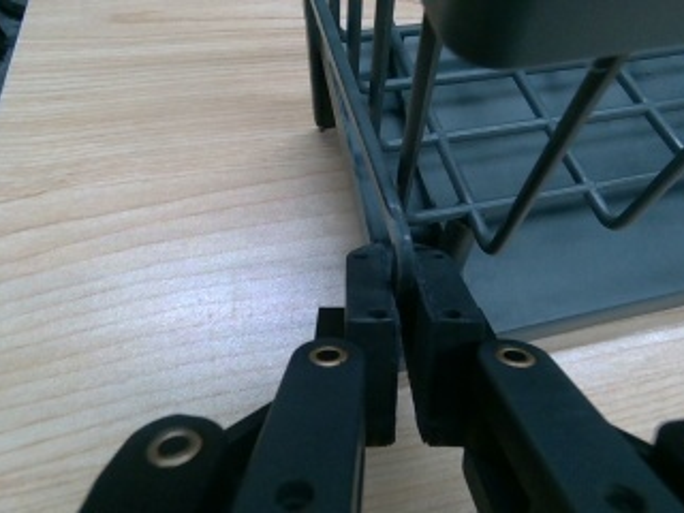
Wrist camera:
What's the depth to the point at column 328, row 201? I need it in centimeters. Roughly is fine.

16

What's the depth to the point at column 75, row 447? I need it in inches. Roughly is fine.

5

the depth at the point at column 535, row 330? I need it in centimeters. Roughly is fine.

12

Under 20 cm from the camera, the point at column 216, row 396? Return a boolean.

true

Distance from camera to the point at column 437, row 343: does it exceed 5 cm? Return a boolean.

true

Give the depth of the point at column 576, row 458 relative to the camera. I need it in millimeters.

50

